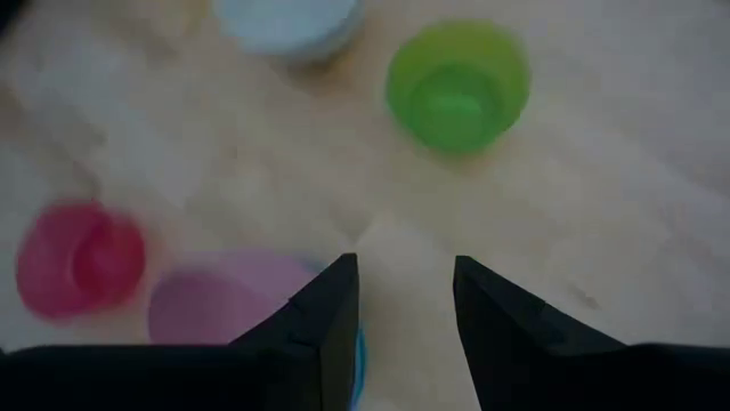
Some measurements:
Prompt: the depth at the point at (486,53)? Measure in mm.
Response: Looks like 340 mm.

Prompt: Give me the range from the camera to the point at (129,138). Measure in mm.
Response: Depth: 424 mm.

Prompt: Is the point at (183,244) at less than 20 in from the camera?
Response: yes

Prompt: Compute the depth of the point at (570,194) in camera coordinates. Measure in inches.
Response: 12.8 in or so.

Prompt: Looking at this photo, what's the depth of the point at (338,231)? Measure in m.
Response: 0.358 m, roughly.

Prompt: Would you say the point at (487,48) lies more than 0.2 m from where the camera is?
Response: yes

